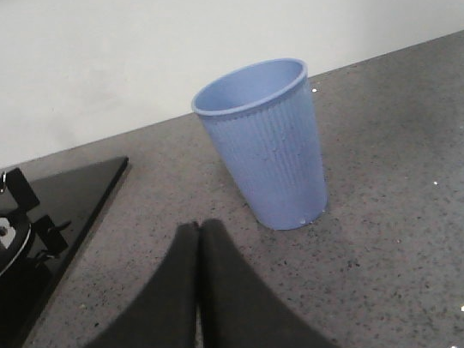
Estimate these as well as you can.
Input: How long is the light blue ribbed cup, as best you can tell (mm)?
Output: 122 mm.
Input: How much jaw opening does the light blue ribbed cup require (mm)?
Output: 66 mm.
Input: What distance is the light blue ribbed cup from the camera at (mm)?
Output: 251 mm.
